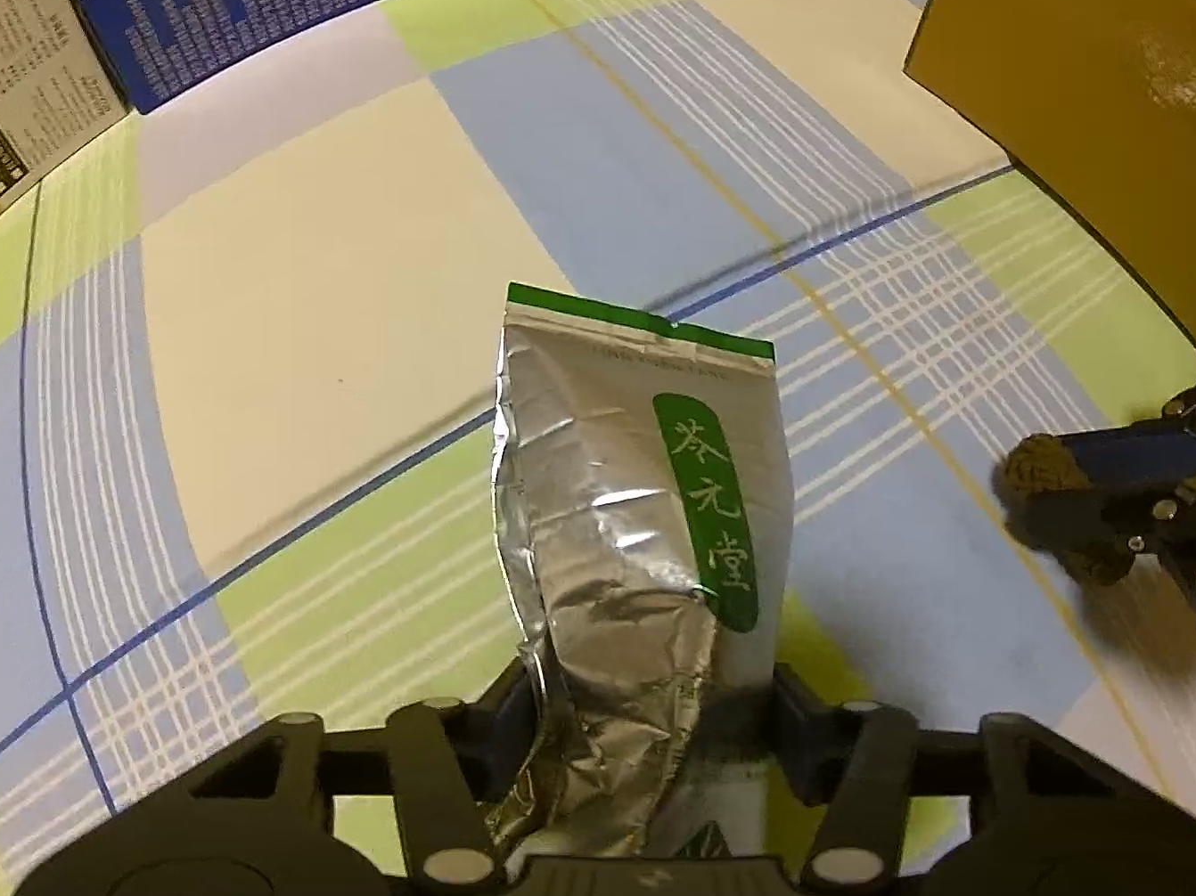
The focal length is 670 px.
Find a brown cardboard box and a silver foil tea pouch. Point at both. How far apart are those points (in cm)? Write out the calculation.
Brown cardboard box: at (1061, 73), depth: about 19.9 cm
Silver foil tea pouch: at (640, 443), depth: about 14.5 cm
Offset across the image: about 25.0 cm
Depth offset = 19.9 - 14.5 = 5.4 cm
Distance = sqrt(offset across the image^2 + depth offset^2) = sqrt(25.0^2 + 5.4^2) = 25.6 cm
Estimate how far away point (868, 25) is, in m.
0.278
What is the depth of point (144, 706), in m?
0.150
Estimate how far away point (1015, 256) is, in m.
0.228
